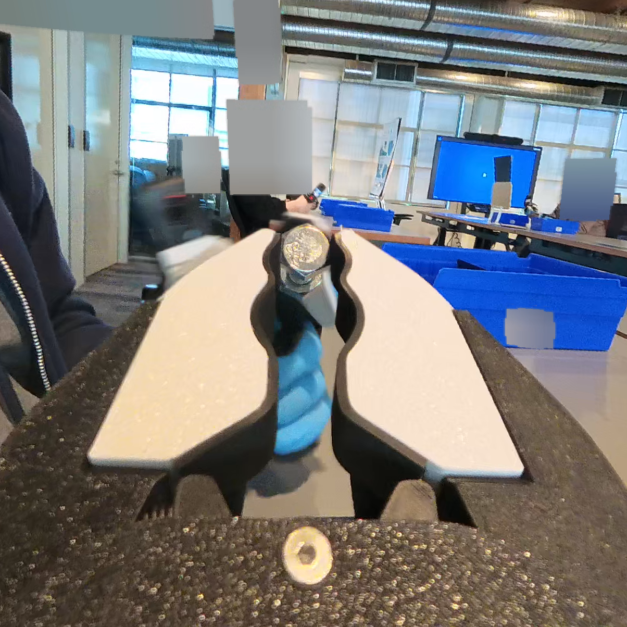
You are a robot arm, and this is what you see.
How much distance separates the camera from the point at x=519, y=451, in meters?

I'd estimate 0.071 meters.

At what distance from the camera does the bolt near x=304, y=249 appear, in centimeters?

Its depth is about 13.2 centimeters.

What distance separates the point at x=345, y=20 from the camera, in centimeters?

428.1 centimeters from the camera.

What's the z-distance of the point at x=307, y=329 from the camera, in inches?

It's roughly 10.3 inches from the lens.

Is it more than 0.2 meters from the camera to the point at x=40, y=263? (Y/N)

Y

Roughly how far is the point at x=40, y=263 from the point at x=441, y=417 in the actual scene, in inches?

roughly 15.8 inches

